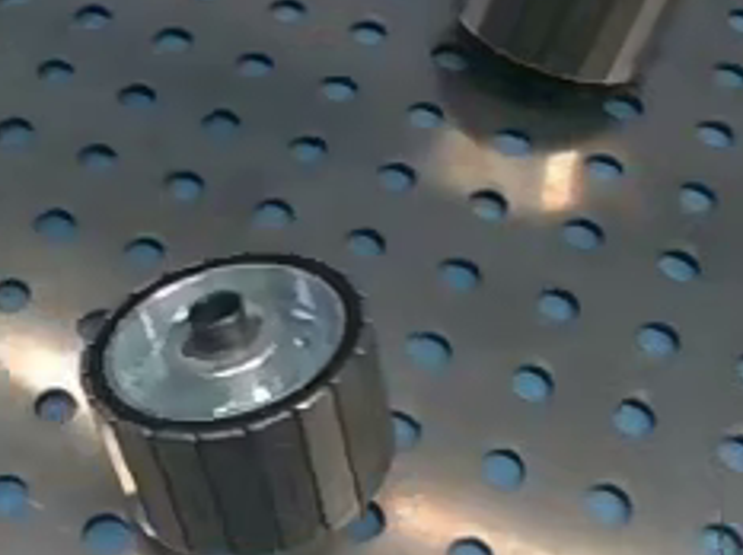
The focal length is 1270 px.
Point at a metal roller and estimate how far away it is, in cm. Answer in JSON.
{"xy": [231, 374], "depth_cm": 15.9}
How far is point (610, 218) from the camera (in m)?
0.215
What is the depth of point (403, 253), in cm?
20.9
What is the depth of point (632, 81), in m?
0.233
